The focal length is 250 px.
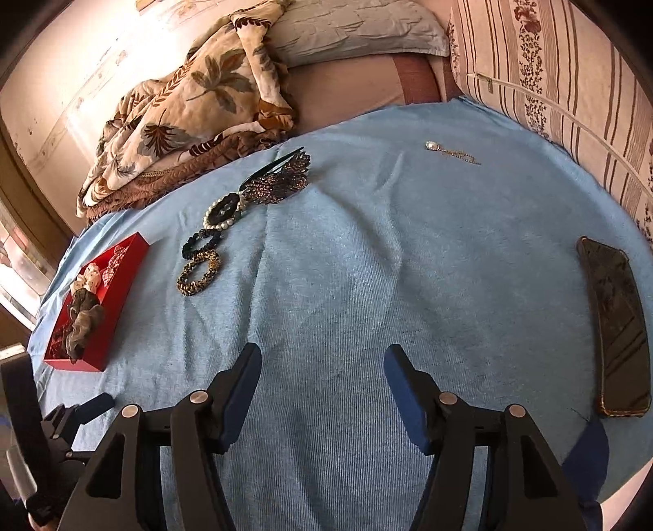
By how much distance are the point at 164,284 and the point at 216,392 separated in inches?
10.30

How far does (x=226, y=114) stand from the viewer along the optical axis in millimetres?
415

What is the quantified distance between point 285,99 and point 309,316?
466mm

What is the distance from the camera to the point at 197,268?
0.273 metres

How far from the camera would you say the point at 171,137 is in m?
0.399

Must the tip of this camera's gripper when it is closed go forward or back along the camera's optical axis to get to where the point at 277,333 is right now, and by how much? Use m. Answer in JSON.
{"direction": "forward", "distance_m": 0.057}

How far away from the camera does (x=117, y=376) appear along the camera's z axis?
20.0cm

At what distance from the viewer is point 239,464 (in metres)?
0.127

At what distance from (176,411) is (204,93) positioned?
0.552 metres

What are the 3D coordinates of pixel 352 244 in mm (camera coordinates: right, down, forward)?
(27, -33, 219)

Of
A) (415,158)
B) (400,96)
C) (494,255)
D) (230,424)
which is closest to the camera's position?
(230,424)

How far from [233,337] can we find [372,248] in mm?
138

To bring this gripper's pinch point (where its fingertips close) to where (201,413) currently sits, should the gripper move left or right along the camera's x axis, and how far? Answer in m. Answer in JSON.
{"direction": "left", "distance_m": 0.039}

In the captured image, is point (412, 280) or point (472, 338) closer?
point (472, 338)

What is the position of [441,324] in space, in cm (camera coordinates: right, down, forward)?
(7.8, 2.7, 15.0)

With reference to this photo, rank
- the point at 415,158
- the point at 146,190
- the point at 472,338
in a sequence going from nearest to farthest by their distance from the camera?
the point at 472,338 → the point at 415,158 → the point at 146,190

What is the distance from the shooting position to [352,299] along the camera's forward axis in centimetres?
18.5

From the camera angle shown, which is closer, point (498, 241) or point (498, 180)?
point (498, 241)

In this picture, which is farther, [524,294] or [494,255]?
[494,255]

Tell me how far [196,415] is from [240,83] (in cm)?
55.8

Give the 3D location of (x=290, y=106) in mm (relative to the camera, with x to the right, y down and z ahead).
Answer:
(-68, -370, 433)

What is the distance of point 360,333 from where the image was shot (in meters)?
0.166

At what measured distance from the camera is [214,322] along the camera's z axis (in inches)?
8.41

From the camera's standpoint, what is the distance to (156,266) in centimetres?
31.2

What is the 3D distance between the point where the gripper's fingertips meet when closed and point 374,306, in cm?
6.1

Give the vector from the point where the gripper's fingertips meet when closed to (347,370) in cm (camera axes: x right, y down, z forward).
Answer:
(1.5, 1.9, 2.2)

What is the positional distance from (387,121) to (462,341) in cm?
41.5
